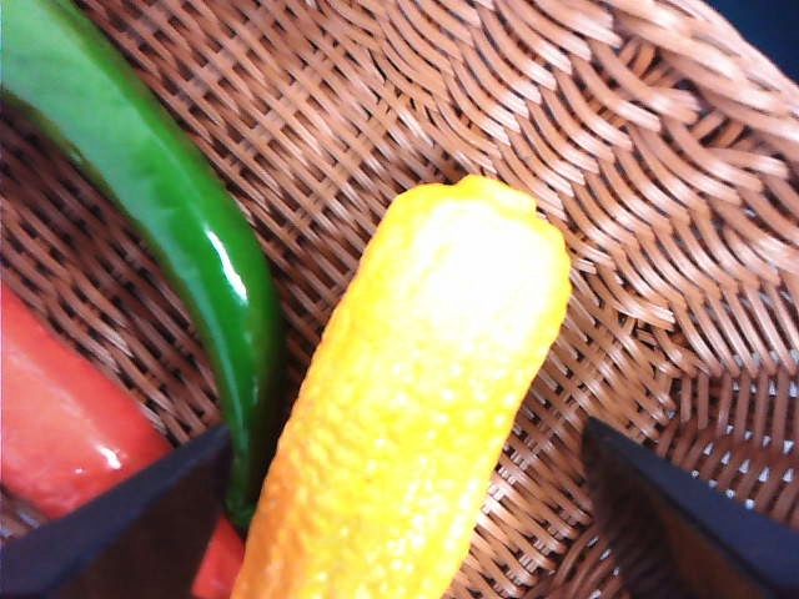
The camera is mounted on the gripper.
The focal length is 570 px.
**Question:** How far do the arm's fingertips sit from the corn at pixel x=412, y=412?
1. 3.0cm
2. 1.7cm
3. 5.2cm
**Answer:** 2

